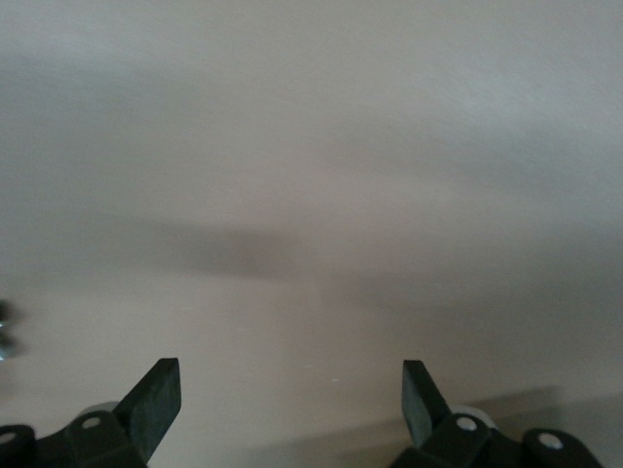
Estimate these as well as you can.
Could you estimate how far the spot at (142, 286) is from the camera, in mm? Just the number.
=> 262
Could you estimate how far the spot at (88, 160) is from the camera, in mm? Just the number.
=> 231
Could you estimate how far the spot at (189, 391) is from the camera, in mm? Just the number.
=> 296
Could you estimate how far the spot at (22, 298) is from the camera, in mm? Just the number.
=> 262
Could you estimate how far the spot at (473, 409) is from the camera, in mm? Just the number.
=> 314
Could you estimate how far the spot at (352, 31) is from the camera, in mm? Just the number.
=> 211
